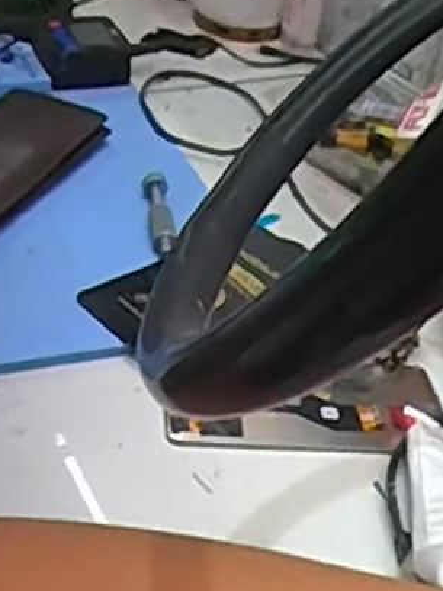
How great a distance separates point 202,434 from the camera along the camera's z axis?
0.504 metres

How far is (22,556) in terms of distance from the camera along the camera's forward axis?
296 millimetres

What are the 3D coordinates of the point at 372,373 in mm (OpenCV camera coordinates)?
(90, 48, 580)

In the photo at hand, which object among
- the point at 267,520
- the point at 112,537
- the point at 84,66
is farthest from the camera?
the point at 84,66

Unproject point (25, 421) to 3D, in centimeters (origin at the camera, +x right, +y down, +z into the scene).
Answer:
(-10.3, 6.6, 49.1)

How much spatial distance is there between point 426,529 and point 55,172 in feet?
1.229

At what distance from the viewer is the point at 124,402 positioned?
0.508 metres

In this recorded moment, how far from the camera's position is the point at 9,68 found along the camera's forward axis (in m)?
0.808

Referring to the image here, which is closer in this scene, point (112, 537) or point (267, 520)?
point (112, 537)

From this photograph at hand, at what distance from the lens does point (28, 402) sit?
500 mm

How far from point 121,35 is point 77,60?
75 millimetres

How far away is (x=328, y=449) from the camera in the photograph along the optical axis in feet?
1.690

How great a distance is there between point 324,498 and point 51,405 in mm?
151

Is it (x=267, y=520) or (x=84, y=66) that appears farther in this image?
(x=84, y=66)

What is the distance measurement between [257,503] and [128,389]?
0.317 feet

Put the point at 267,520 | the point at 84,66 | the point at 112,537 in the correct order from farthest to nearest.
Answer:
the point at 84,66 > the point at 267,520 > the point at 112,537

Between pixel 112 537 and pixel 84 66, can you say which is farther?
pixel 84 66

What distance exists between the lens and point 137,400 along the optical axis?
515mm

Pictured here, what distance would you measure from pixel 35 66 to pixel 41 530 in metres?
0.591

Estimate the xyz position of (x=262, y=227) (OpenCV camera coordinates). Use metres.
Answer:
(0.027, -0.046, 0.680)

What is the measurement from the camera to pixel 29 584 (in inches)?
11.35

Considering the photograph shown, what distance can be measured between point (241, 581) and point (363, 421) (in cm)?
24.4

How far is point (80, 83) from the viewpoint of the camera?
0.803 metres
